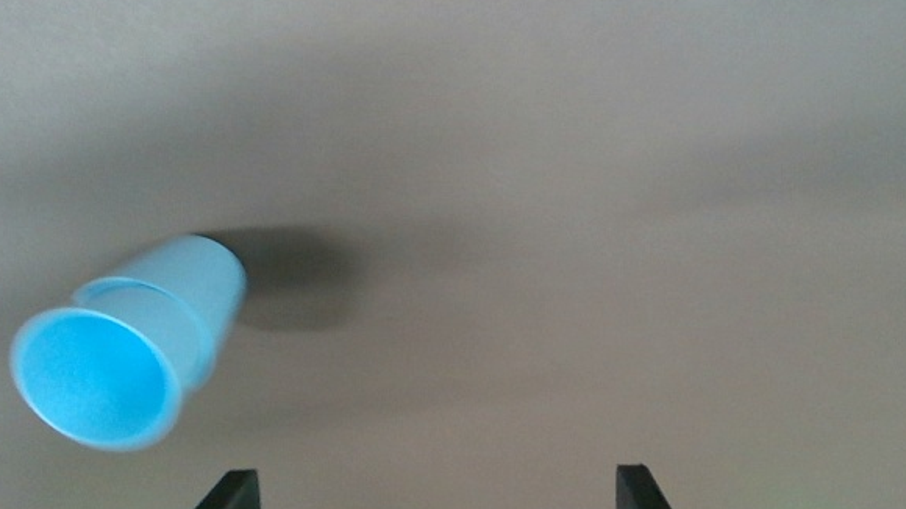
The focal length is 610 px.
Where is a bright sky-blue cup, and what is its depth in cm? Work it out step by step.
Location: (108, 367)
Edge pixels: (38, 415), (244, 284)
Apparent size = √((244 − 38)² + (415 − 284)²) = 244 px
Physical size ≈ 13.0 cm
Distance from the camera = focal length × physical size ÷ apparent size = 610 × 13.0 ÷ 244 = 32.5 cm
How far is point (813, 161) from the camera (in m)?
0.361
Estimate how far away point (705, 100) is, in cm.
34.6
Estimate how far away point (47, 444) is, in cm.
46.4
